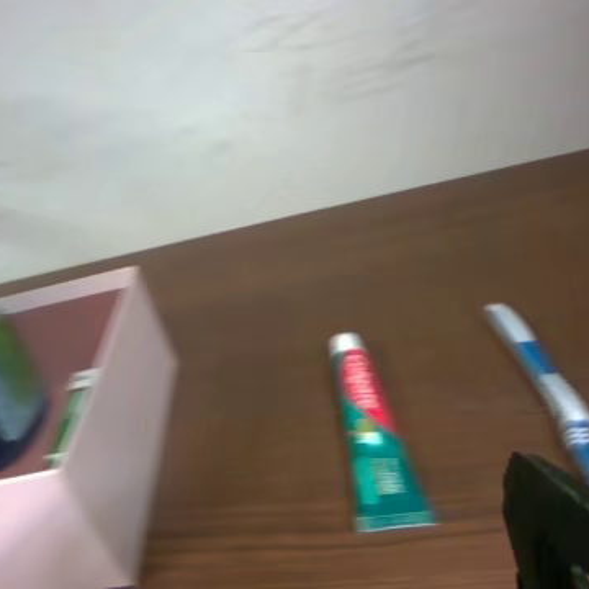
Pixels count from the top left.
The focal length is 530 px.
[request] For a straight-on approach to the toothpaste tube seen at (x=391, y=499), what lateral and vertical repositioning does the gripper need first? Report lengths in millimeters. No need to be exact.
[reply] 85mm right, 133mm down
